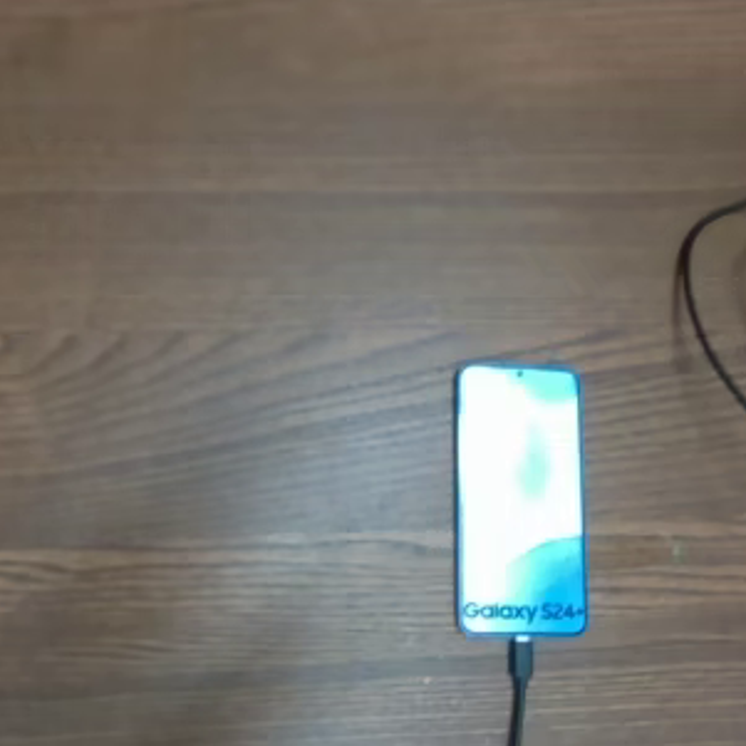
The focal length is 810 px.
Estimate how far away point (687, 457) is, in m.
0.496
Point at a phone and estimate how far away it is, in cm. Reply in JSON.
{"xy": [521, 410], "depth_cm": 47.8}
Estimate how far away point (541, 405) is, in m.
0.480
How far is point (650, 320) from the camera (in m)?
0.510
